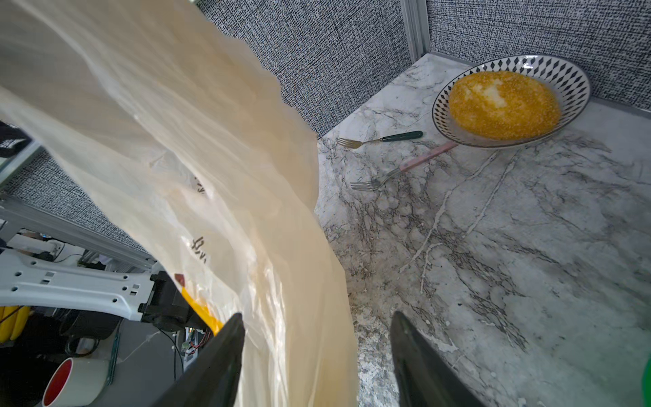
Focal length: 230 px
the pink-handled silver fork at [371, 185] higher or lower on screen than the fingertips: Higher.
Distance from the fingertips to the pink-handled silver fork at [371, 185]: 41 cm.
